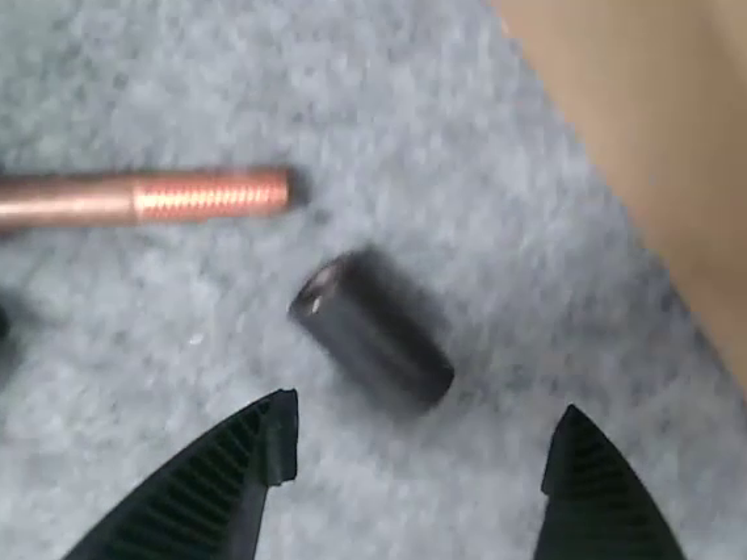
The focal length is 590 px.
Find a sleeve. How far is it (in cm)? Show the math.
Location: (373, 331)
Opposite edges: (319, 268), (444, 396)
Size in the image = sqrt((444 - 319)**2 + (396 - 268)**2) = 179 px
Real size ~ 3.8 cm
Distance from the camera = focal length * real size / size in the image = 590 * 3.8 / 179 = 12.5 cm
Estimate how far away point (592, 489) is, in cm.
9.8
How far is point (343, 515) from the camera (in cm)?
15.7
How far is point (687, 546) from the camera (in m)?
0.164
